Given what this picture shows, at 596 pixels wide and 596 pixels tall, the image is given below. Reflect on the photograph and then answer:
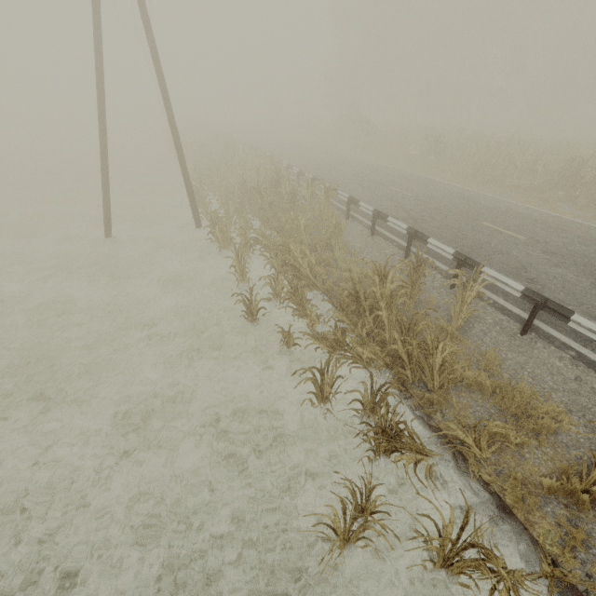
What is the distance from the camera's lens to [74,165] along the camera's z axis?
3023 cm

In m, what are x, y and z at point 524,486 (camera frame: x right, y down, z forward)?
(3.20, 2.66, 4.20)

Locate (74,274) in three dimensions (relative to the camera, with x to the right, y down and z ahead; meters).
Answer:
(-8.36, -0.89, 11.16)

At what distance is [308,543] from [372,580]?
94cm

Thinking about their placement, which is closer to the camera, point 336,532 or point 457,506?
point 336,532

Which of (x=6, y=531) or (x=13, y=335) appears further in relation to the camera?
(x=13, y=335)

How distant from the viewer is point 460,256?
7.99m

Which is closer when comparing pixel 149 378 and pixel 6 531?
pixel 6 531

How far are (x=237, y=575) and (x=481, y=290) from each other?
26.0ft

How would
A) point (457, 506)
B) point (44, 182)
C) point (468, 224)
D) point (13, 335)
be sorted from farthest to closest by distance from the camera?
point (44, 182)
point (468, 224)
point (13, 335)
point (457, 506)

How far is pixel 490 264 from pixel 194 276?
9.71 metres

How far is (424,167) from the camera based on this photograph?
66.5 feet

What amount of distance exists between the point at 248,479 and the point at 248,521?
2.05 feet

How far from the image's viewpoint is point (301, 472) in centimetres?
516

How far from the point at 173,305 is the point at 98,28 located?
8.97 meters

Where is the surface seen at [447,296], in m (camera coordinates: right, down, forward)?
(3.99, -0.04, 7.96)

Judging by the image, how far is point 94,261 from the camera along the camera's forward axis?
39.3 feet

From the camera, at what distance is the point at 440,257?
942 cm

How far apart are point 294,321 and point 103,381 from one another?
490 centimetres

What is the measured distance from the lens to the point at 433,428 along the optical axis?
5.18m

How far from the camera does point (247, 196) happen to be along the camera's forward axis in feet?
49.7

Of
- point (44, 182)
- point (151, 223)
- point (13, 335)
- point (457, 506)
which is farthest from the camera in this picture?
point (44, 182)
